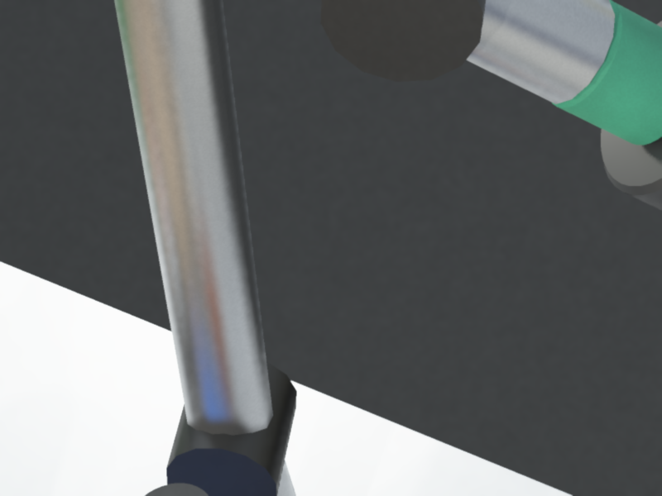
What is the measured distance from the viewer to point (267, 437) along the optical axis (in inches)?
33.10

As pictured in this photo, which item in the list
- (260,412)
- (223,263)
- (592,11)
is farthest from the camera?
(260,412)

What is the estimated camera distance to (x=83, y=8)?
8.839ft

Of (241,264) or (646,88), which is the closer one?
(646,88)

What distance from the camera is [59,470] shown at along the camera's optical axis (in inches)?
41.39

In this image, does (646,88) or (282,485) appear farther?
(282,485)

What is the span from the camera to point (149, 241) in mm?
2290

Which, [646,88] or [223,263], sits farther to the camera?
[223,263]

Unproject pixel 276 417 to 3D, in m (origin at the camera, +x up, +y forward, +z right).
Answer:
(-0.079, 0.851, -0.025)

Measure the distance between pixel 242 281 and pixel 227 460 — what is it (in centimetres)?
10.2

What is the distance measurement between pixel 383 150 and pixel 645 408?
1.824 feet

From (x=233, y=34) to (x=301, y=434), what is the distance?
1598 millimetres

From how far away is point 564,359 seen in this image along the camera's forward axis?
202.0cm

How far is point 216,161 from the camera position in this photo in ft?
2.36

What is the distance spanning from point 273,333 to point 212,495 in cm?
128.2

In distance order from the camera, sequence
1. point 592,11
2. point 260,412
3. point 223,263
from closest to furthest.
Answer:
1. point 592,11
2. point 223,263
3. point 260,412

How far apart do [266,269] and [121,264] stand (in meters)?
0.19

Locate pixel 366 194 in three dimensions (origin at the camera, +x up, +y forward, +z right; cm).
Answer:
(6.7, 227.9, 4.5)

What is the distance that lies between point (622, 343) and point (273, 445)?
1230mm

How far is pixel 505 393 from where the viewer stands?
200.0 centimetres

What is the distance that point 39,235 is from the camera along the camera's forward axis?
2.34 meters

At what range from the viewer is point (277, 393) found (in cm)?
86.0

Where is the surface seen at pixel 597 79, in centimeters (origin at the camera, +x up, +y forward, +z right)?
(5.7, 61.8, 9.0)
